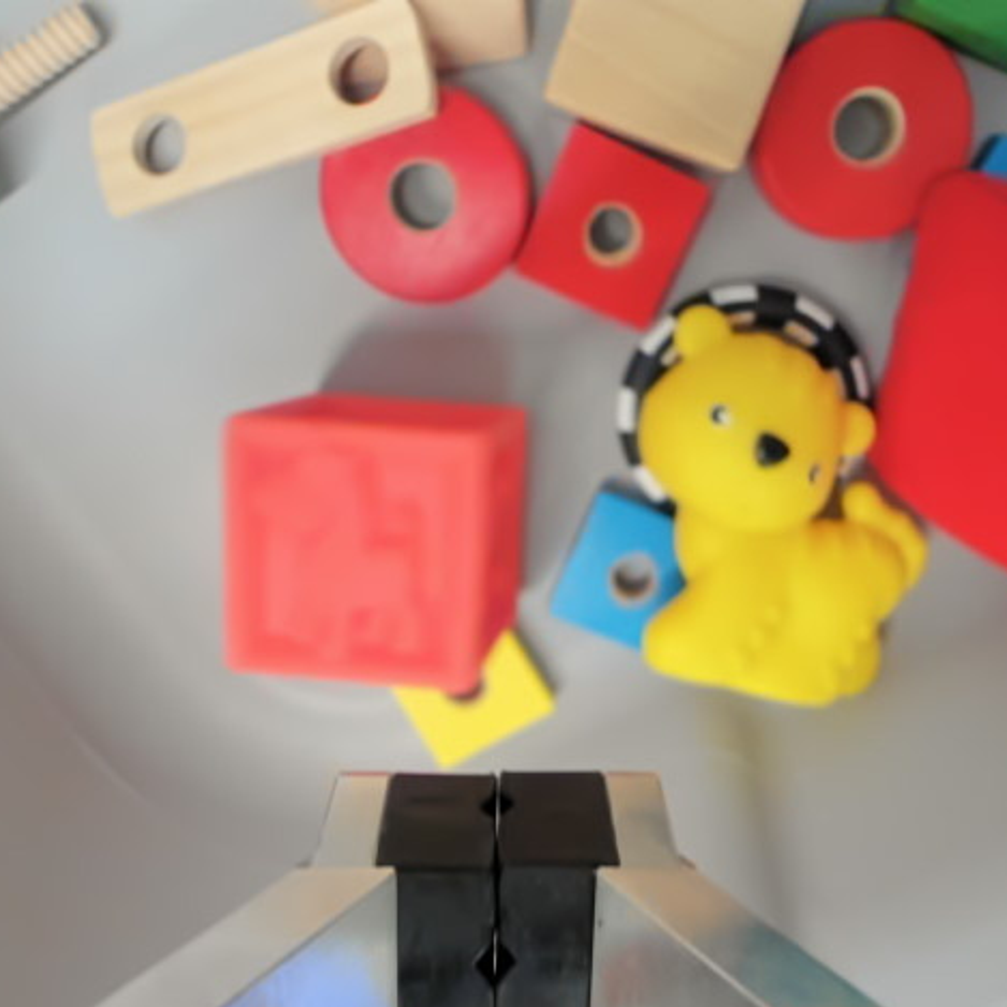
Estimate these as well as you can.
Input: Suppose a fan blew on the yellow rubber bear from the side that faces away from the centre of the picture. Which way would it get pushed, left or right?
(A) left (B) right
Output: (A)
Input: With y growing downward, would a filter keeping objects whose y is greater than the y of the yellow rubber bear keep the red holed square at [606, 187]?
(A) no (B) yes
Output: (A)
